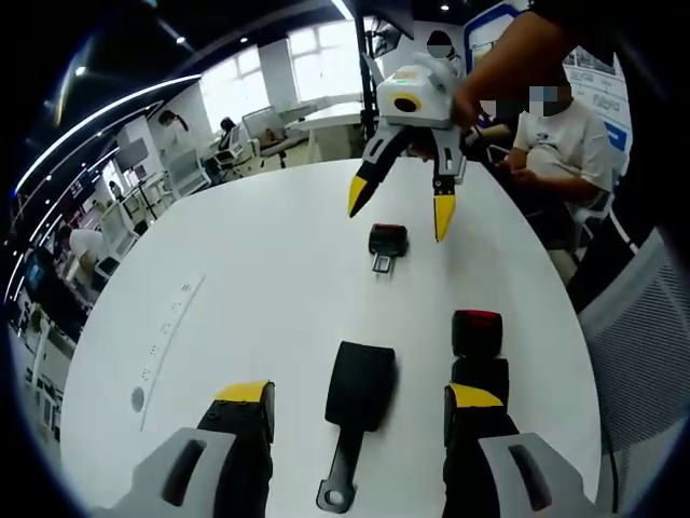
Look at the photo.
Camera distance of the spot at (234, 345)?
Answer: about 24 cm
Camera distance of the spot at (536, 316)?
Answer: about 21 cm
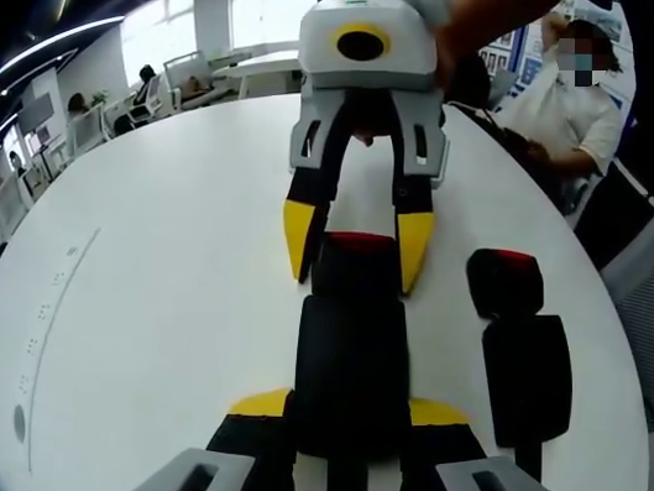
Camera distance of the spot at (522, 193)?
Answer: about 25 cm
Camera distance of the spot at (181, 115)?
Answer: about 52 cm
